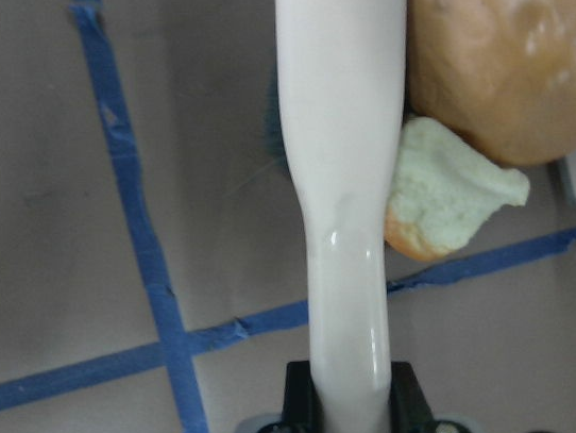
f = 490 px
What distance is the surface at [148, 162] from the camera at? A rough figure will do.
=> about 7 inches
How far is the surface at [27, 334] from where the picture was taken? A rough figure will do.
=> about 7 inches
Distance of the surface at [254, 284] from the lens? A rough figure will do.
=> about 8 inches
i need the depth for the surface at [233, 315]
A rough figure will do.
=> about 8 inches
